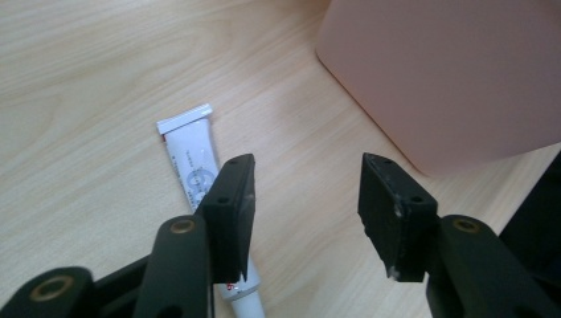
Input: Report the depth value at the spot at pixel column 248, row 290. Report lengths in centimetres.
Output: 14.5
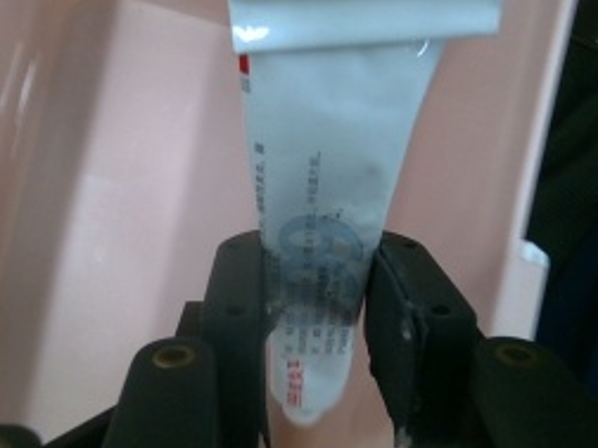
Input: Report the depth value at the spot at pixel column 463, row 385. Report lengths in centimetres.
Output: 7.8
